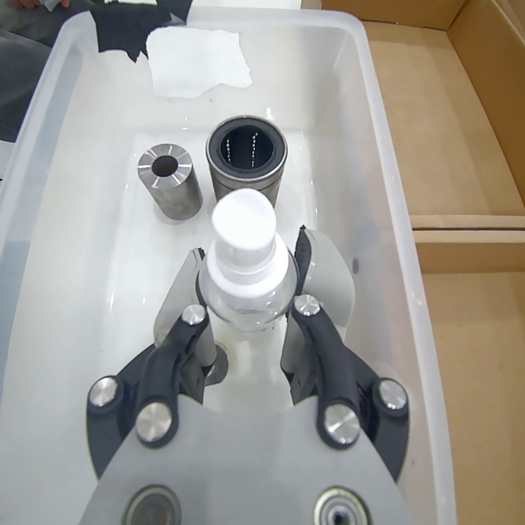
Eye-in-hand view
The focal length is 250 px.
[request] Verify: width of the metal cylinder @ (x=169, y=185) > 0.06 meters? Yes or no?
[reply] no
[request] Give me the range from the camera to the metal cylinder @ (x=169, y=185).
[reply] 0.172 meters
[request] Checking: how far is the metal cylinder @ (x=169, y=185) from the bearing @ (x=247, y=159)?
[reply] 0.060 meters
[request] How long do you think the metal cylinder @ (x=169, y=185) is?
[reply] 0.060 meters
